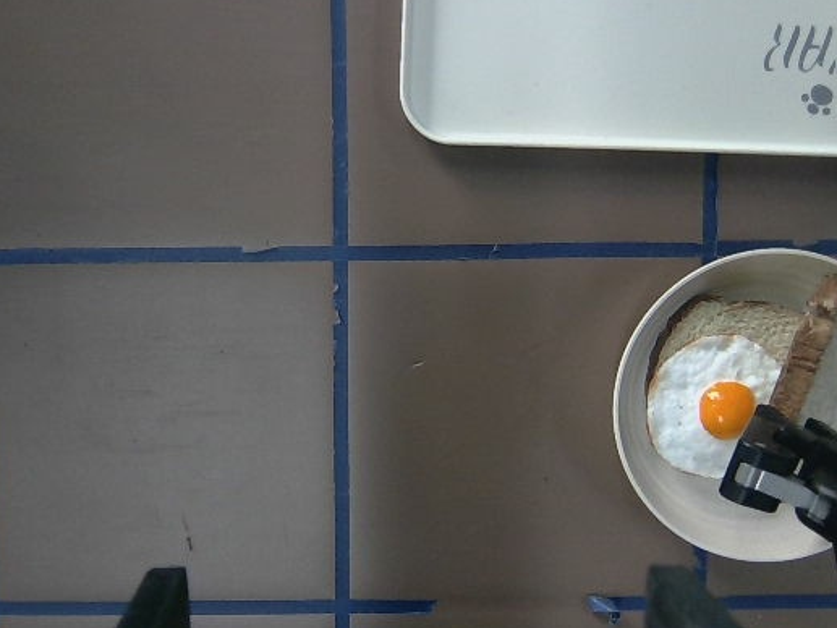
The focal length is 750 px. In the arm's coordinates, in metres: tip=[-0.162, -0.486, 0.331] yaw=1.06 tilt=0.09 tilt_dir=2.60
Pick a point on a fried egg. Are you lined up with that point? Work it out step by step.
Fried egg: pixel (713, 395)
Going straight down, the gripper lands at: (374, 388)
Error right in the image ≈ 0.211 m
Error up in the image ≈ -0.006 m
Image right, in the arm's axes = (cos(yaw), sin(yaw)) = (cos(1.06), sin(1.06)) = (0.489, 0.872)
Image up, in the arm's axes = (-sin(yaw), cos(yaw)) = (-0.872, 0.489)
Move = error right · image right + error up · image up = 0.211 · (0.489, 0.872) + (-0.006) · (-0.872, 0.489) = (0.108, 0.181) m
New position = tip + move = (-0.162, -0.486) + (0.108, 0.181) = (-0.054, -0.305) m
Distance to move = √(0.108² + 0.181²) = 0.211 m
Lined up (within 0.02 m)? 0.211 ≥ 0.02, so no
